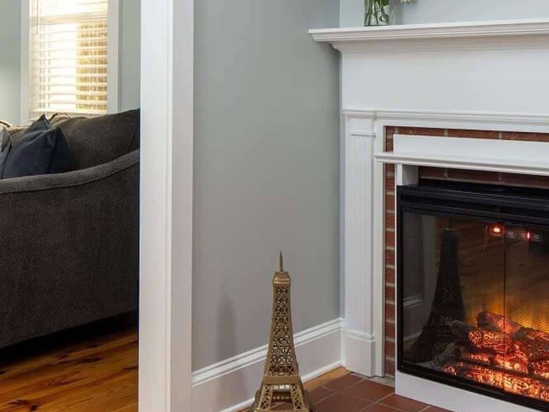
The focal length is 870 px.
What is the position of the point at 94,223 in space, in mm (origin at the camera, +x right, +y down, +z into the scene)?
(-750, 75, 3656)

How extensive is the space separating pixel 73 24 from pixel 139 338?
8.74ft

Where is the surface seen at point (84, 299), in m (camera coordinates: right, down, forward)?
(-0.80, 0.39, 3.68)

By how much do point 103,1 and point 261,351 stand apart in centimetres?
253

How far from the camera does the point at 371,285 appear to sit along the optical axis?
337 cm

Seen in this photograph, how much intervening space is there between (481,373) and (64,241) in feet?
5.69

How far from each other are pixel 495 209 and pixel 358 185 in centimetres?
68

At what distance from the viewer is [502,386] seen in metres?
2.86

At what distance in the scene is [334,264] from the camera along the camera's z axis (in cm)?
347

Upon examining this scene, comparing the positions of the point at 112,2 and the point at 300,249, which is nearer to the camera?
the point at 300,249

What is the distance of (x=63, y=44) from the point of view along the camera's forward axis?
5103 mm

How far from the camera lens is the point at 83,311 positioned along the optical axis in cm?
369

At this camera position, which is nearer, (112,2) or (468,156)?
(468,156)

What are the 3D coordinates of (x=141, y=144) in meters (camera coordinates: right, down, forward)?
(-0.43, -0.20, 2.81)

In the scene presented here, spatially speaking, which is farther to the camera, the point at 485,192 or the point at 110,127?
the point at 110,127

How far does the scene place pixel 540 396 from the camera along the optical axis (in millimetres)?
2758

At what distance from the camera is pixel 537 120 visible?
2.81 m

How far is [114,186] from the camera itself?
3.73 metres

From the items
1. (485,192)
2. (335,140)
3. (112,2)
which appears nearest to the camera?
(485,192)

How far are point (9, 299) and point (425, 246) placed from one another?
161cm

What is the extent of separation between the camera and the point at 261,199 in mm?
3112

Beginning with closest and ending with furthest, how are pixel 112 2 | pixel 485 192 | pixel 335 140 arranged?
pixel 485 192 < pixel 335 140 < pixel 112 2

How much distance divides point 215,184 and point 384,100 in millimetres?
757
